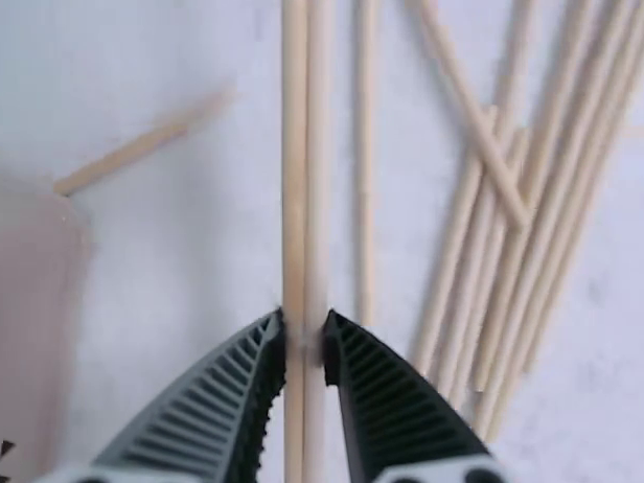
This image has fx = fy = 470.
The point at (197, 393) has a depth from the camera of 10.0 cm.
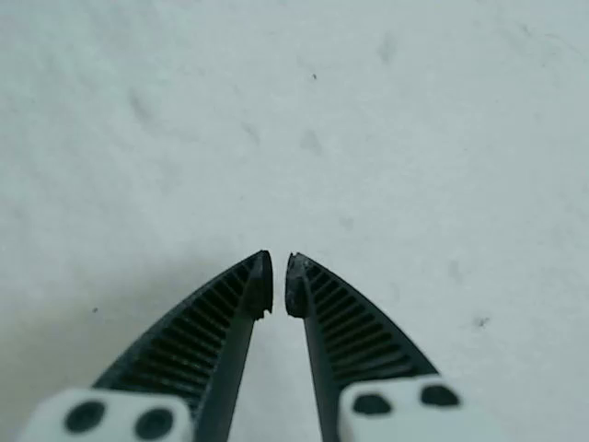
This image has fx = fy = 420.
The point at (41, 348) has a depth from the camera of 12.9 cm.
